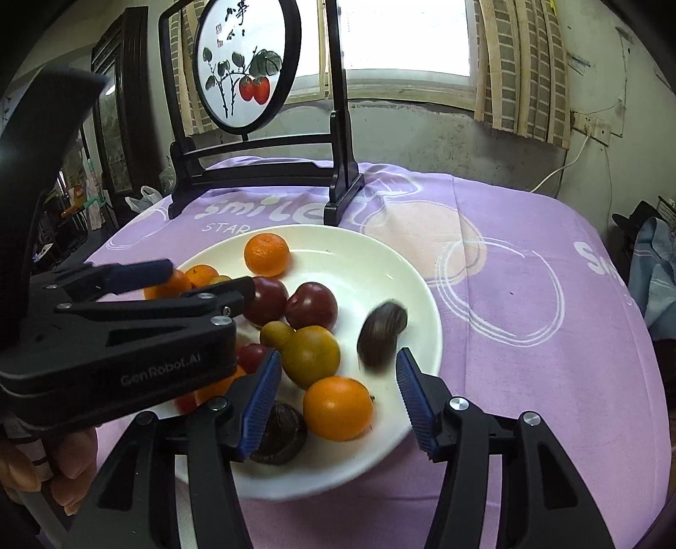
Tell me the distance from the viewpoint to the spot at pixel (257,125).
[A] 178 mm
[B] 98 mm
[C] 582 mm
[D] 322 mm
D
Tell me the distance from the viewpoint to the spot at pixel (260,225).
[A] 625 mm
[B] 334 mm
B
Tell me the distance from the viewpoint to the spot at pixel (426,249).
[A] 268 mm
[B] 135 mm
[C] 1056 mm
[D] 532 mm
A
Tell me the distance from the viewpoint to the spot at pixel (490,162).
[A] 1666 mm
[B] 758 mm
B
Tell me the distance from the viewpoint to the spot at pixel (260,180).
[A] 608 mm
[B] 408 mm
B
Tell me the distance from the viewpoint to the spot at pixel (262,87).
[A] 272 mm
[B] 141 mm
A
